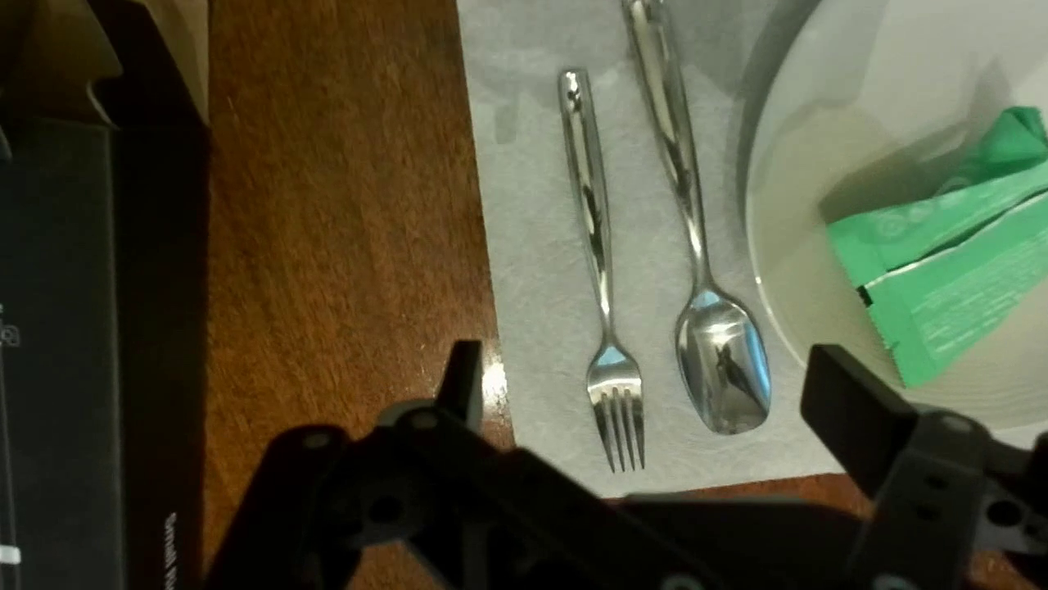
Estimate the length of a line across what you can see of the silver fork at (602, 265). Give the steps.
Physical size ~ 18.8 cm
Opposite edges: (584, 69), (622, 471)
Apparent size = sqrt((622 - 584)**2 + (471 - 69)**2) = 404 px
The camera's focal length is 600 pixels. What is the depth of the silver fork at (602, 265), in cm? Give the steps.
Depth = focal length * physical size / apparent size = 600 * 18.8 / 404 = 27.9 cm
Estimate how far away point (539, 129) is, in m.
0.258
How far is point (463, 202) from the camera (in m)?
0.267
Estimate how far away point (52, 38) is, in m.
0.223
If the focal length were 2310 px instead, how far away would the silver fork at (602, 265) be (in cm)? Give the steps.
Depth = focal length * physical size / apparent size = 2310 * 18.8 / 404 = 107.5 cm
